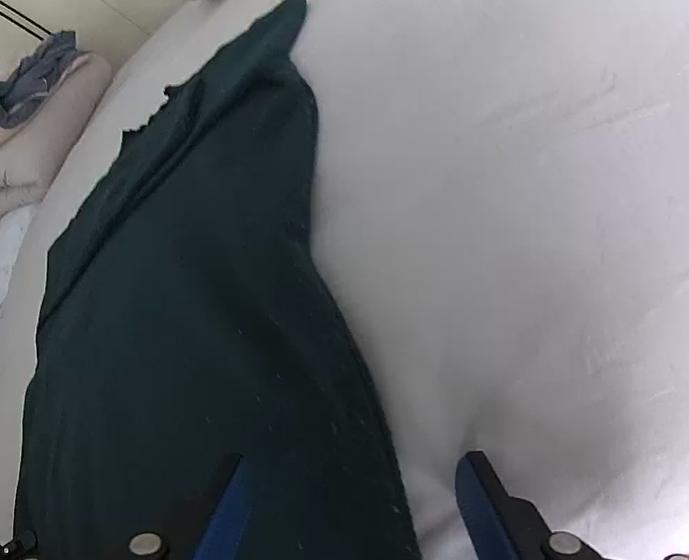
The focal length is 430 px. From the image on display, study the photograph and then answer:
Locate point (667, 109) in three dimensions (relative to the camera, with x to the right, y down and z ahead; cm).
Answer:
(12.2, -7.2, 12.2)

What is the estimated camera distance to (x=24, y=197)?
3.876 feet

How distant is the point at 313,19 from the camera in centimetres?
34.6

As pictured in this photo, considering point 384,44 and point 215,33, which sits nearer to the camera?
point 384,44

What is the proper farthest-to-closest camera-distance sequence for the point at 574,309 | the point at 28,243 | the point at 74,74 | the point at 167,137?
the point at 74,74
the point at 28,243
the point at 167,137
the point at 574,309

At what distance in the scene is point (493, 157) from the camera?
0.17m

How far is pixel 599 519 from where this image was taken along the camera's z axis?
3.48 inches

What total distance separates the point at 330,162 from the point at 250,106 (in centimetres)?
12.8

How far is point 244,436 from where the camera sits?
0.17 metres

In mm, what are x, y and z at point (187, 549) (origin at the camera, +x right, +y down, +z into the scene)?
(-30, 50, 65)

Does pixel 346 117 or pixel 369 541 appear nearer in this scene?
pixel 369 541

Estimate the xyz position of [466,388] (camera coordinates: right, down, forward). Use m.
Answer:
(0.038, 0.033, 0.128)

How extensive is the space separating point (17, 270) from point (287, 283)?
118.1cm

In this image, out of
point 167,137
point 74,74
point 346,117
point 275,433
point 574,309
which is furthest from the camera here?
point 74,74

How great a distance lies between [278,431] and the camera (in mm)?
162

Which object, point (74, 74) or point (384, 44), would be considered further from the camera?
point (74, 74)

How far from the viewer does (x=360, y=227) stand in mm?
188

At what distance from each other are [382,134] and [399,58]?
0.07 meters

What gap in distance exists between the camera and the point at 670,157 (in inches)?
4.53

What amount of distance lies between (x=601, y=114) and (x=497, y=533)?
0.504 feet

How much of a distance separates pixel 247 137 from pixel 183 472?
218 mm

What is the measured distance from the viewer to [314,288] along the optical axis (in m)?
0.18

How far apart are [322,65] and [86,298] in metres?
0.30
